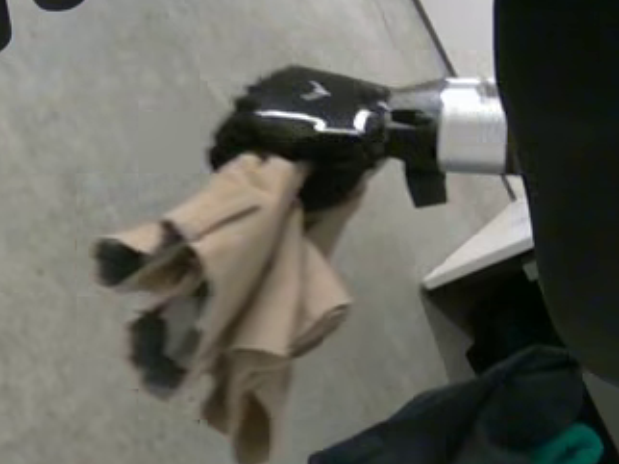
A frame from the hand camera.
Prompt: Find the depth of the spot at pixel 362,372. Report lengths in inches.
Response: 57.1 inches

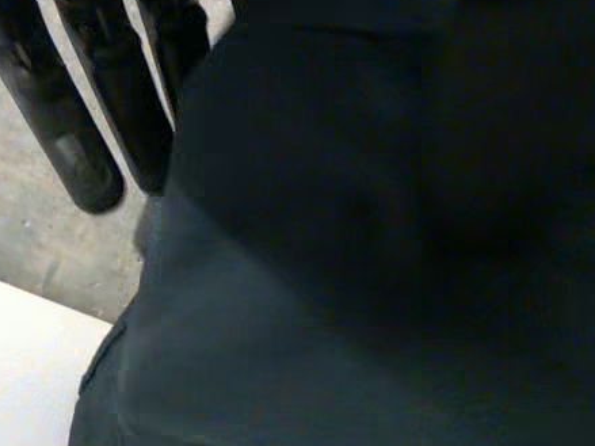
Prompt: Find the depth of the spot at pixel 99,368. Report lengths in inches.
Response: 12.8 inches

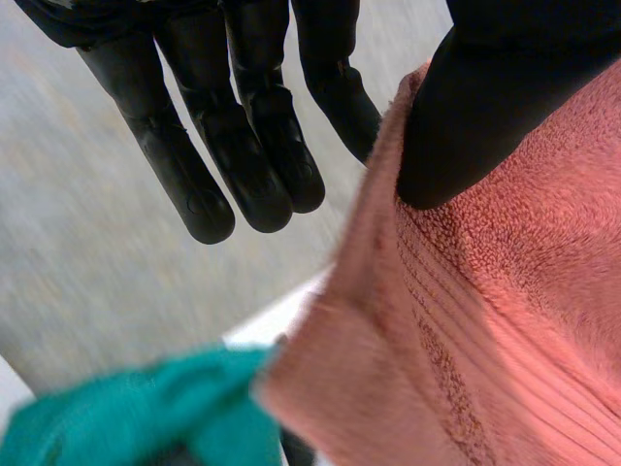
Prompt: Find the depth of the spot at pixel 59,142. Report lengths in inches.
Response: 22.5 inches

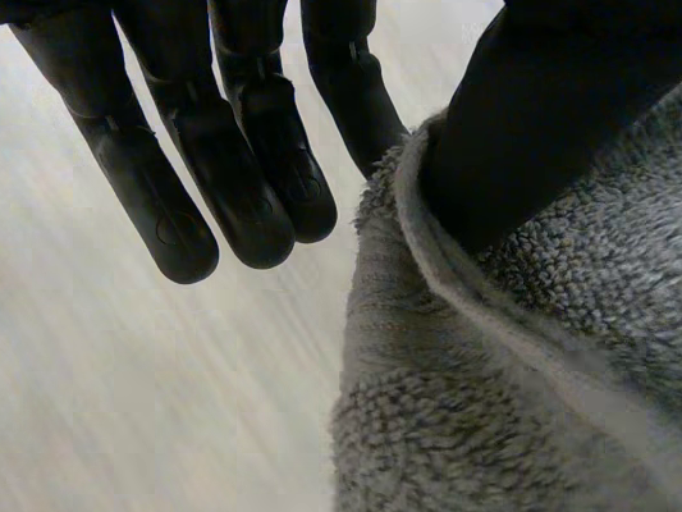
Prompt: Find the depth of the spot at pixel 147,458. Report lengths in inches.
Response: 18.4 inches

